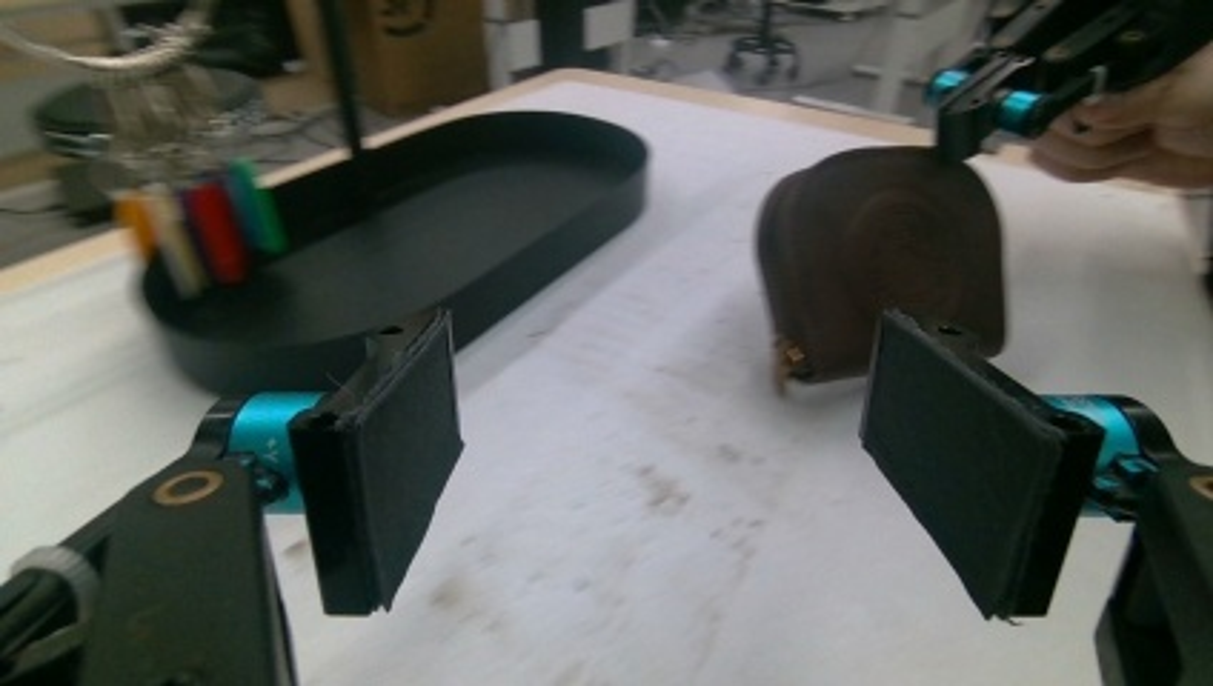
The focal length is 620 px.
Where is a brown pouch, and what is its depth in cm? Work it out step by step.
Location: (876, 221)
Endpoints: (763, 276), (998, 241)
Apparent span = √((998 - 763)² + (276 - 241)²) = 238 px
Real span ≈ 9.3 cm
Distance from the camera = focal length · real span / apparent span = 620 · 9.3 / 238 = 24.2 cm
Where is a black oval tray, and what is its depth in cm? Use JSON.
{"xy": [444, 221], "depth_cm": 36.9}
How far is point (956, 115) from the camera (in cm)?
22.7
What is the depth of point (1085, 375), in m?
0.263
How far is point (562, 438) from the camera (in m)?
0.230
